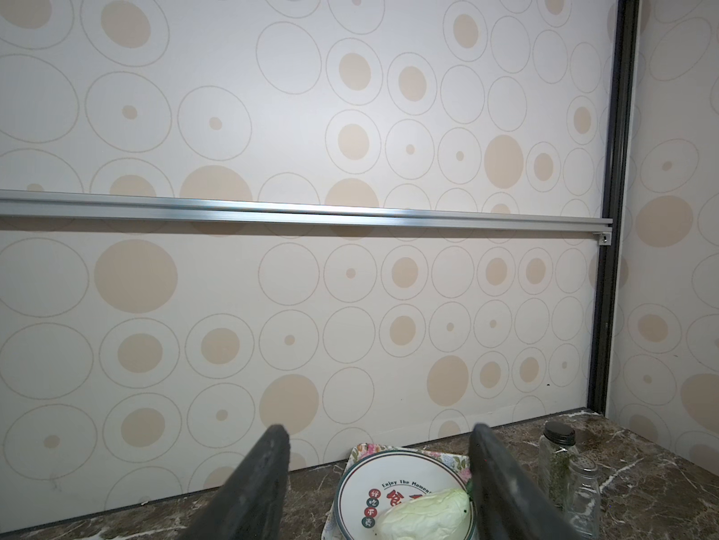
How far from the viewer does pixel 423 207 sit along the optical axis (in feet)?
1.97

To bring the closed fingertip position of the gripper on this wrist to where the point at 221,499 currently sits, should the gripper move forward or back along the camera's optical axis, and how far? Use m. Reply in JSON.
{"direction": "back", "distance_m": 0.027}

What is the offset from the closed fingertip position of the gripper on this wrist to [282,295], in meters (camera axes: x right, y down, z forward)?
(-0.140, -0.009, 0.451)

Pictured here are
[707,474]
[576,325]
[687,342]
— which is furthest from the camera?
[576,325]

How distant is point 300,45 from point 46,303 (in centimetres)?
53.1

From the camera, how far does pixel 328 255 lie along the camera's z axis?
559 mm

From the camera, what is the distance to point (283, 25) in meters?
0.50

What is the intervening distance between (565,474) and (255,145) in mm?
665

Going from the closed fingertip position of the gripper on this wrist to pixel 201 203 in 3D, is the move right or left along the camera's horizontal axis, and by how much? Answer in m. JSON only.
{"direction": "left", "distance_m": 0.239}

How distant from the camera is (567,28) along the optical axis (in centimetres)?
65.7

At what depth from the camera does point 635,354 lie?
0.68 metres

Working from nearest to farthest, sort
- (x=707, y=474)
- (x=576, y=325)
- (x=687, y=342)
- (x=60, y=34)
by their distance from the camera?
(x=60, y=34), (x=707, y=474), (x=687, y=342), (x=576, y=325)

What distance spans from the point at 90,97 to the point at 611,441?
1068mm

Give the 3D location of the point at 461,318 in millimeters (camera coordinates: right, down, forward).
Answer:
(225, 99, 649)

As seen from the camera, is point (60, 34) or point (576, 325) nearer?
point (60, 34)

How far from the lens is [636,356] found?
0.68 m

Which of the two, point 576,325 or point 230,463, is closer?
point 230,463

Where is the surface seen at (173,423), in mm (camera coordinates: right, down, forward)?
(-302, 233, 509)

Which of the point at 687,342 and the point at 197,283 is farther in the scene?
the point at 687,342

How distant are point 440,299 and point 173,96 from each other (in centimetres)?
56.8

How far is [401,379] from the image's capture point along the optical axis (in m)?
0.62

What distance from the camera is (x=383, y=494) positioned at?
461mm

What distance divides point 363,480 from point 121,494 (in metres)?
0.38

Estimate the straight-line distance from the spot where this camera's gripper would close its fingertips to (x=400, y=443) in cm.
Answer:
60.6

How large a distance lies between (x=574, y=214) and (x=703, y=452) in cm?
51.4

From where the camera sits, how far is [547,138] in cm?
66.5

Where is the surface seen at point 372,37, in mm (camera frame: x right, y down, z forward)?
(25, -392, 543)
